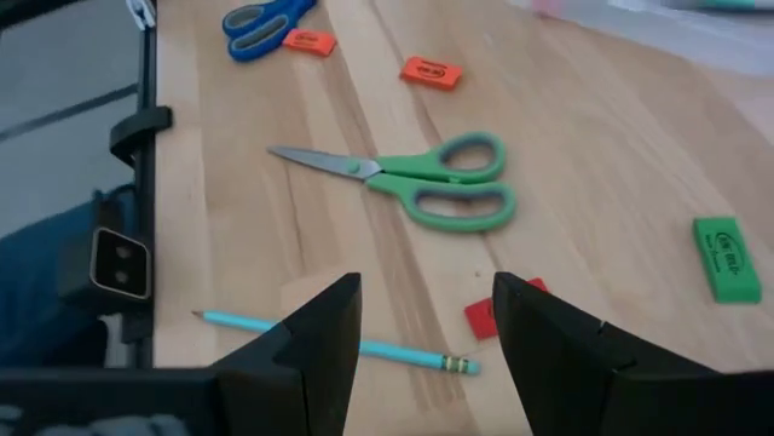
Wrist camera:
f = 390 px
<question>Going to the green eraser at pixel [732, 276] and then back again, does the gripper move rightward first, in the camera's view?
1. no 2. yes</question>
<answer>2</answer>
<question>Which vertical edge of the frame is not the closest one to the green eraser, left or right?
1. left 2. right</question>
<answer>1</answer>
